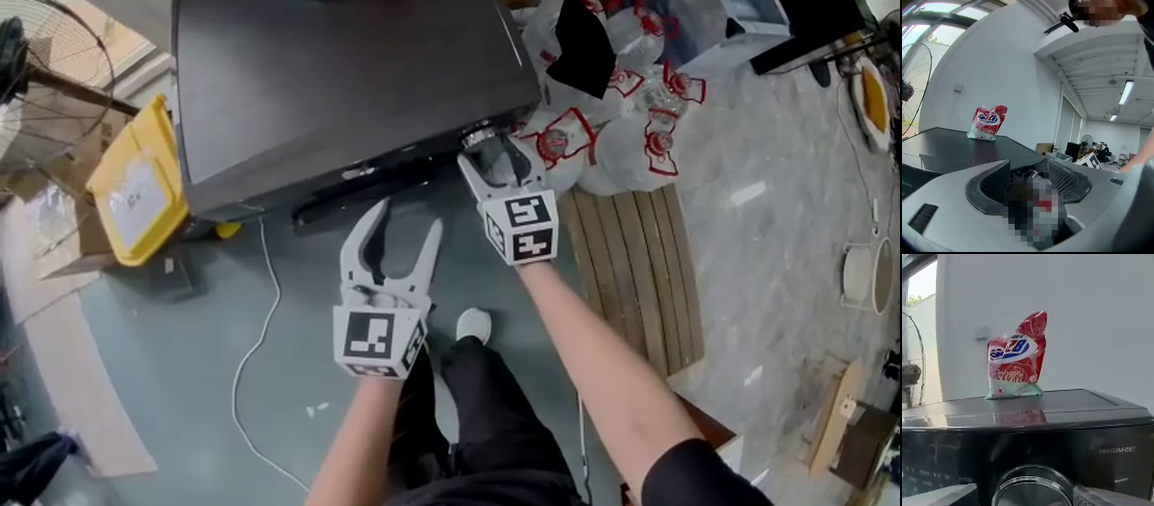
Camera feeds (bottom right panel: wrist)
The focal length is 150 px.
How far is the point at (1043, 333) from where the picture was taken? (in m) ~0.440 meters
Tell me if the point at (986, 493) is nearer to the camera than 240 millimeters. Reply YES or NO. YES
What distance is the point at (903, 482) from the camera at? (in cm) ~13.1 centimeters
